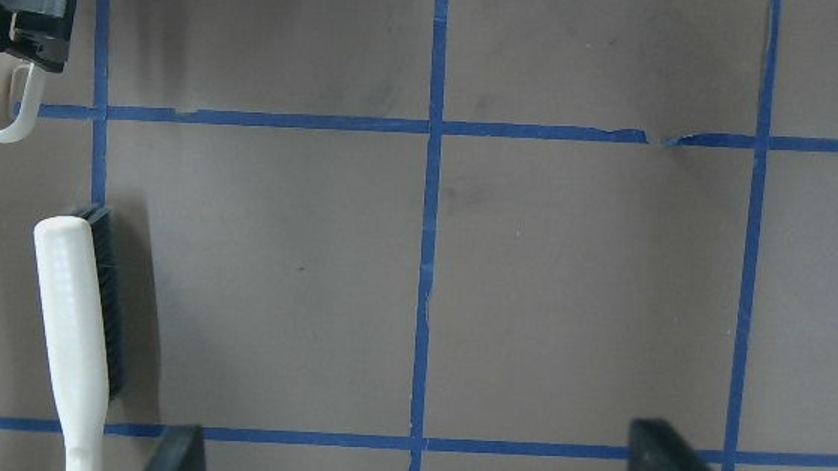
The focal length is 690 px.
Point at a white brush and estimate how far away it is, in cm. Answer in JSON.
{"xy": [63, 237], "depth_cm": 45.5}
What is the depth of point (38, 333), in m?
0.519
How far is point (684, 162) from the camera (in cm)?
50.3
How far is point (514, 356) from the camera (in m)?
0.517
